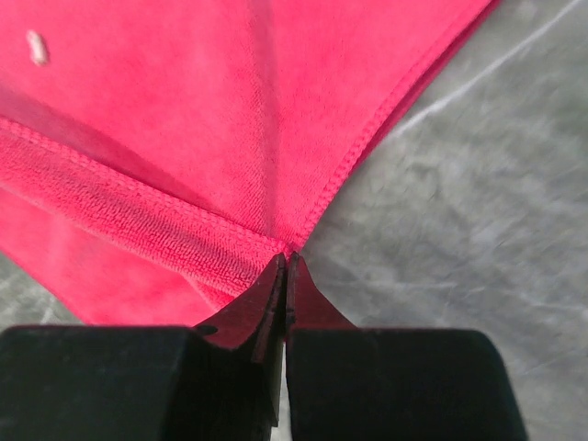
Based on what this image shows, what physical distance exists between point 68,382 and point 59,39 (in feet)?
0.629

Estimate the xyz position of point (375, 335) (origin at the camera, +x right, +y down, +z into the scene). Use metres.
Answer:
(0.007, 0.011, 0.034)

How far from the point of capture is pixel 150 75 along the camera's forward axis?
16.4cm

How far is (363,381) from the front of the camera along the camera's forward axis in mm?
31

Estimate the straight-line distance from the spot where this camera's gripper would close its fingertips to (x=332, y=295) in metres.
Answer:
0.055

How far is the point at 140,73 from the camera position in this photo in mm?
165

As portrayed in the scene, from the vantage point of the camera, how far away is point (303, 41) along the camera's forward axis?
0.160 metres

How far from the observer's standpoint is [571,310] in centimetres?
18.8

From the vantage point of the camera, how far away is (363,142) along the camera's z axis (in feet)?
0.526

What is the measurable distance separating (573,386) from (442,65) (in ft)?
0.607

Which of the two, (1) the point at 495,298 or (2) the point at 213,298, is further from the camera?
(1) the point at 495,298

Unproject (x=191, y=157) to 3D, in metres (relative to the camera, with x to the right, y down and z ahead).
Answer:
(-0.050, -0.028, 0.166)

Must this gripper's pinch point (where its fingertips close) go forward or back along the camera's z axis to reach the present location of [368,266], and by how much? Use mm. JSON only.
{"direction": "forward", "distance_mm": 41}

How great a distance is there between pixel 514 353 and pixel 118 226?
211 millimetres

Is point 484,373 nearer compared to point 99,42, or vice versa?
point 484,373

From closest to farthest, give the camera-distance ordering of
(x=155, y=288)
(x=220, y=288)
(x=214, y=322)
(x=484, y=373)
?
(x=484, y=373) → (x=214, y=322) → (x=220, y=288) → (x=155, y=288)

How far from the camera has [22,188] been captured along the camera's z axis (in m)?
0.162

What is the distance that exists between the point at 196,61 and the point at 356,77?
0.072 m

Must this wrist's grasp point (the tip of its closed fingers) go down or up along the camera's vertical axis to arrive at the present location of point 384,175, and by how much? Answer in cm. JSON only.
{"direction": "up", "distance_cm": 4.0}

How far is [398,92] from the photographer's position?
0.159 m

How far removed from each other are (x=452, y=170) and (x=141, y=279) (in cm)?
16.6

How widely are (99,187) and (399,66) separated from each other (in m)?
0.144

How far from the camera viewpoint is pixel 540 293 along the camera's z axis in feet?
0.613

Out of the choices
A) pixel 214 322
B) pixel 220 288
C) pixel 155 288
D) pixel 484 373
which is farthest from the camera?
pixel 155 288

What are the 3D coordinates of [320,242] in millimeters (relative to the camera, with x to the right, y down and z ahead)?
(10, 12, 189)

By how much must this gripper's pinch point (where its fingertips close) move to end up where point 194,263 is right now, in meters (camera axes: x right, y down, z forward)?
(-0.041, 0.001, 0.008)
